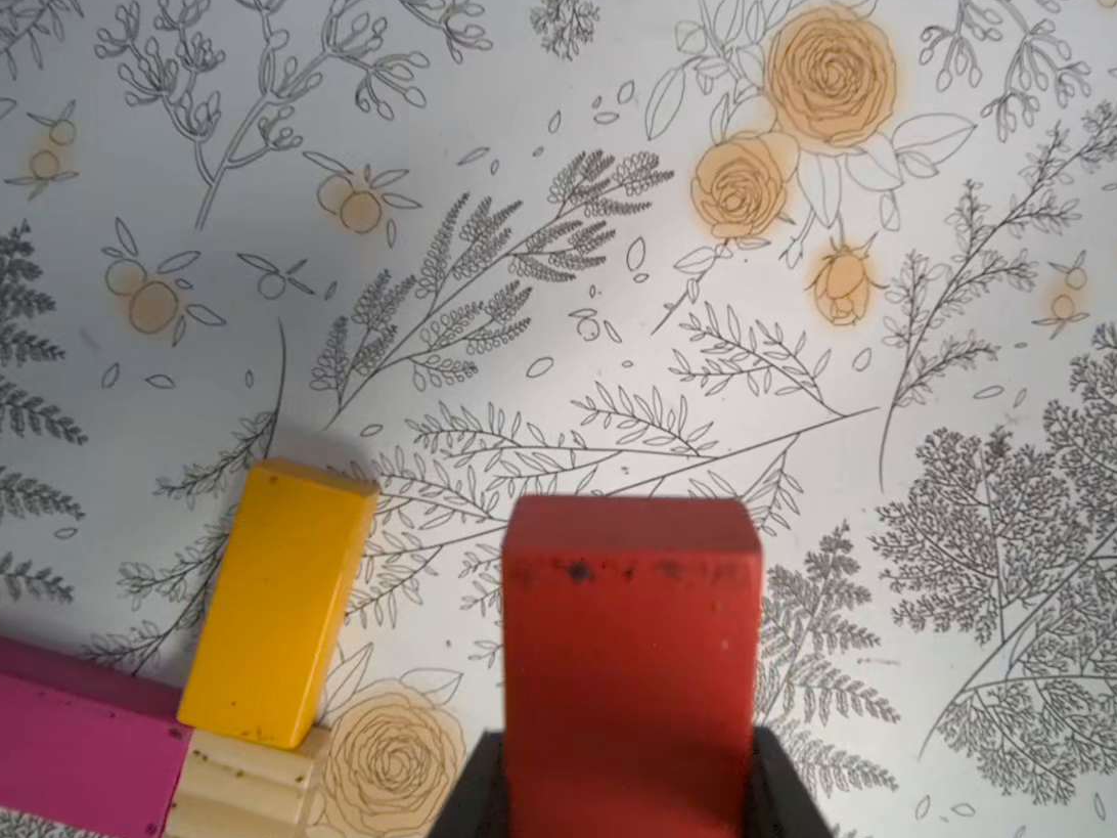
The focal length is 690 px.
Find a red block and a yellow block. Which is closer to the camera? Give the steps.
Red block: pixel (628, 663), depth ~ 8.1 cm
Yellow block: pixel (278, 600), depth ~ 16.8 cm
Compare the depths: 8.1 < 16.8
Closer to the camera: red block
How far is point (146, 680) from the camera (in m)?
0.18
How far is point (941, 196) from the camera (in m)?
0.20
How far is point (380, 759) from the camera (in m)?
0.18
